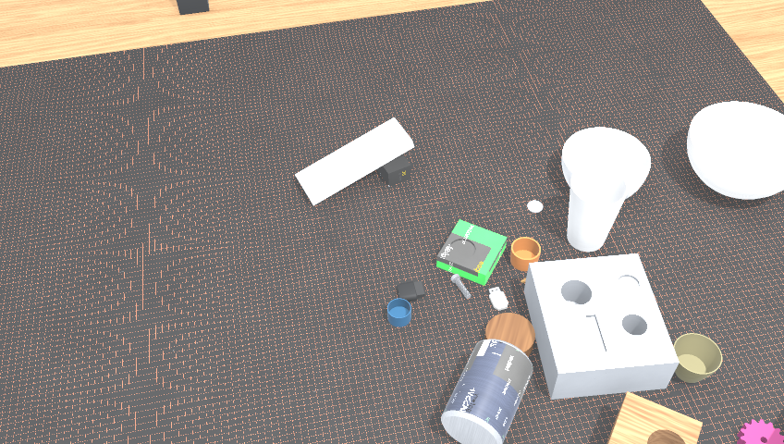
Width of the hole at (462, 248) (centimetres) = 4
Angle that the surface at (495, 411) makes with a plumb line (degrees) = 59
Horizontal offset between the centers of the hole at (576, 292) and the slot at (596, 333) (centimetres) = 6
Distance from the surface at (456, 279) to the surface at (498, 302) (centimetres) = 7
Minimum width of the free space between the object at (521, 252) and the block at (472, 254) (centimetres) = 1
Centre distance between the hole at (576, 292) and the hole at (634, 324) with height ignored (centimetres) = 8
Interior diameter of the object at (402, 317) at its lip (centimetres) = 3
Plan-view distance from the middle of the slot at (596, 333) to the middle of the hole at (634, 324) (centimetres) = 5
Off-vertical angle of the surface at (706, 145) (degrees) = 42
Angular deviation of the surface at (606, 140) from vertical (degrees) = 12
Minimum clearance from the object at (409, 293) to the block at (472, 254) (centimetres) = 4
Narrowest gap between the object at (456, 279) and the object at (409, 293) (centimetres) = 4
